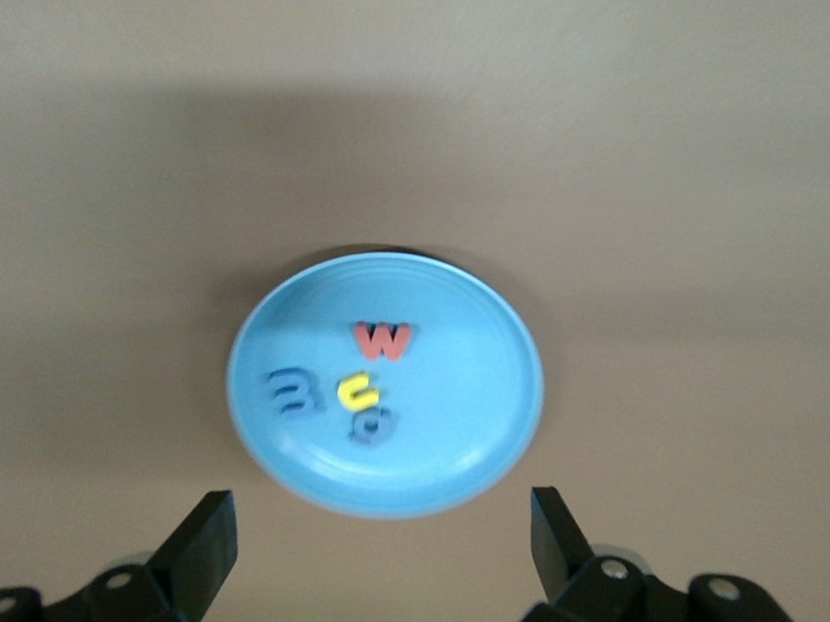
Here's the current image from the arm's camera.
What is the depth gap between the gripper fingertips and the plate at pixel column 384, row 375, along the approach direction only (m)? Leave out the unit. 0.171
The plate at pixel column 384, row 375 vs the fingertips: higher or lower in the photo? higher
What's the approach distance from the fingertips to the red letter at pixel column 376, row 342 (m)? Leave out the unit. 0.160
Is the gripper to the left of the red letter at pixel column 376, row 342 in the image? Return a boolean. false
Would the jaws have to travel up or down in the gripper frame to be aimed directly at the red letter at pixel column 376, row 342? up
